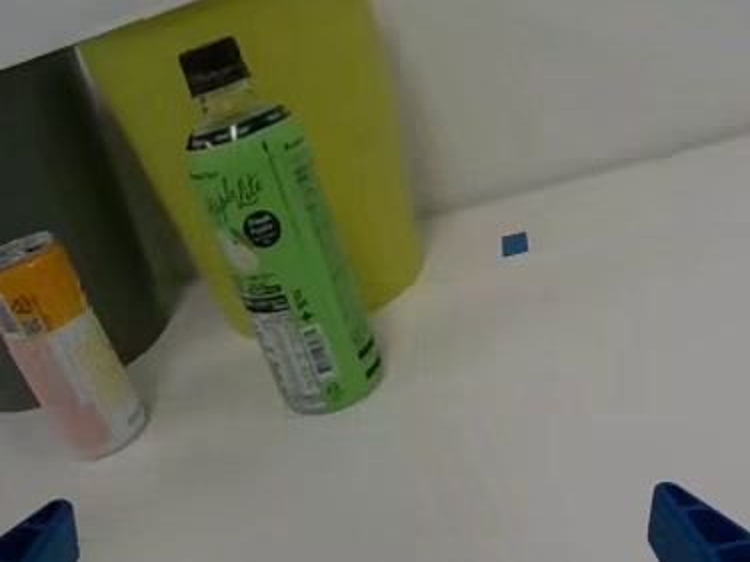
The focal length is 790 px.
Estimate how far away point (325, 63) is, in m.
0.476
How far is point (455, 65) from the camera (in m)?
0.629
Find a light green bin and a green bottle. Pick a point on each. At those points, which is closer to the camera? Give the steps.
Light green bin: at (333, 57), depth ≈ 48.0 cm
Green bottle: at (279, 247), depth ≈ 40.3 cm
Depths: 40.3 < 48.0
Answer: green bottle
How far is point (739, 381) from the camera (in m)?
0.362
